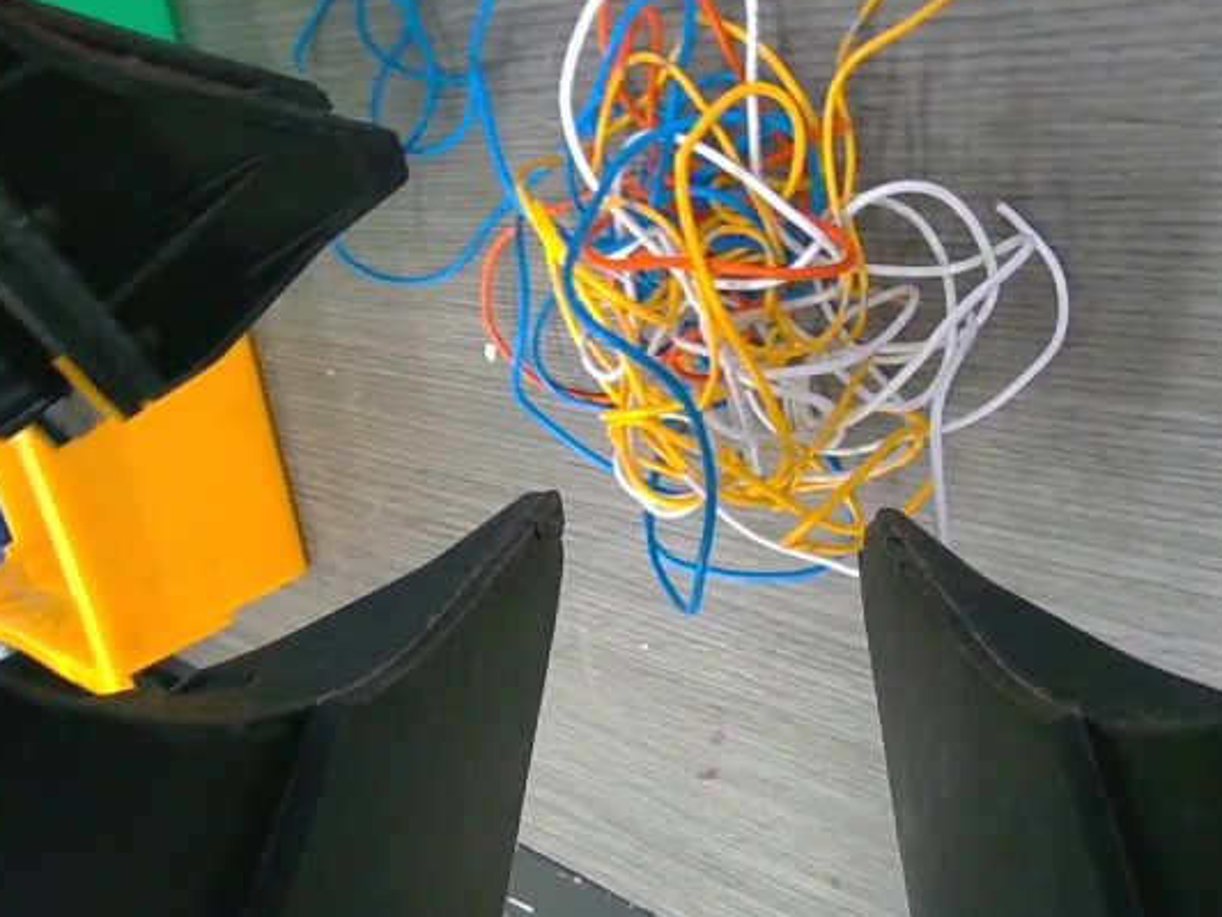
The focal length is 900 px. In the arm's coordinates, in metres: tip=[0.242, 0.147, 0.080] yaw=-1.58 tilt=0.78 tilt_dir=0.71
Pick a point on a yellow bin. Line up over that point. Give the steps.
Yellow bin: at (152, 525)
Going straight down, the gripper lands at: (801, 460)
Error right in the image ≈ -0.227 m
Error up in the image ≈ -0.066 m
Image right, in the arm's axes = (cos(yaw), sin(yaw)) = (cos(-1.58), sin(-1.58)) = (-0.009, -1.000)
Image up, in the arm's axes = (-sin(yaw), cos(yaw)) = (1.000, -0.009)
Move = error right · image right + error up · image up = -0.227 · (-0.009, -1.000) + (-0.066) · (1.000, -0.009) = (-0.064, 0.228) m
New position = tip + move = (0.242, 0.147) + (-0.064, 0.228) = (0.178, 0.375) m
Length of the move = √((-0.064)² + 0.228²) = 0.237 m
Lined up before moving (within 0.02 m)? 0.237 ≥ 0.02, so no
